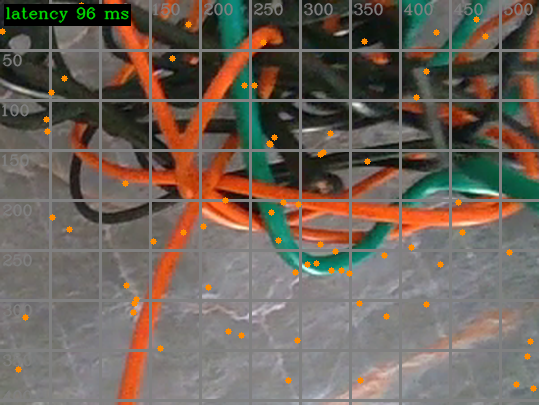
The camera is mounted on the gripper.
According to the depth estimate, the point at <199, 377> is 150 millimeters from the camera.
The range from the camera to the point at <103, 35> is 134 millimeters.
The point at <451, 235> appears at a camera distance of 167 millimeters.
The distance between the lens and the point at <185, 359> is 148 millimeters.
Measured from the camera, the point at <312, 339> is 158 millimeters away.
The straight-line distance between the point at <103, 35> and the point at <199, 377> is 73 millimeters.
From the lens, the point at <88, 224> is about 138 millimeters away.
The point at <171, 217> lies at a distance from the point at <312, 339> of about 43 millimeters.
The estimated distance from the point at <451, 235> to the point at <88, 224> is 82 millimeters.
